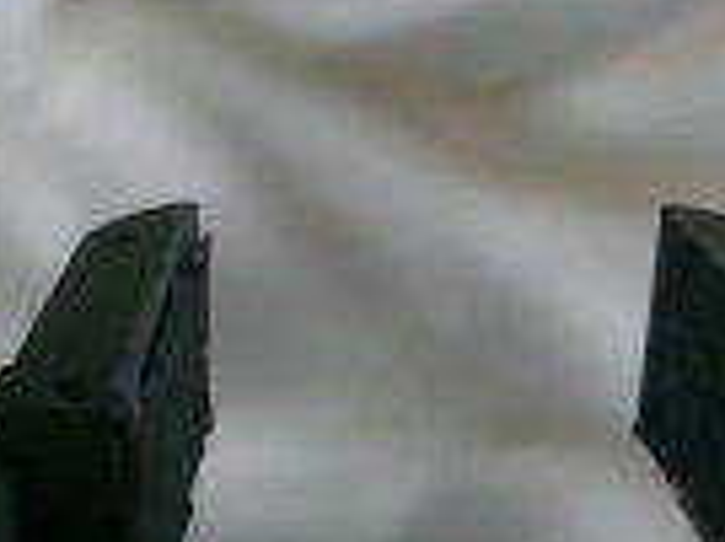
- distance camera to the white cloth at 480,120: 8.9 inches
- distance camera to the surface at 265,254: 8.2 inches
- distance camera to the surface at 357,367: 7.9 inches
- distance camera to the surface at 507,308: 7.9 inches
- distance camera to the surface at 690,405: 3.9 inches
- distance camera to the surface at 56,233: 8.1 inches
